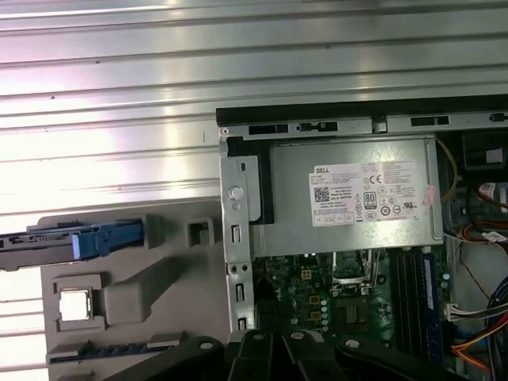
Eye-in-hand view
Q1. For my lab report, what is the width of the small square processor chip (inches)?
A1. ~1.4 inches

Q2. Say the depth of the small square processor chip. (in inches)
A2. ~13.7 inches

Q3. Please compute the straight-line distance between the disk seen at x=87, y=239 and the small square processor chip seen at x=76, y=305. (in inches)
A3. ~7.1 inches

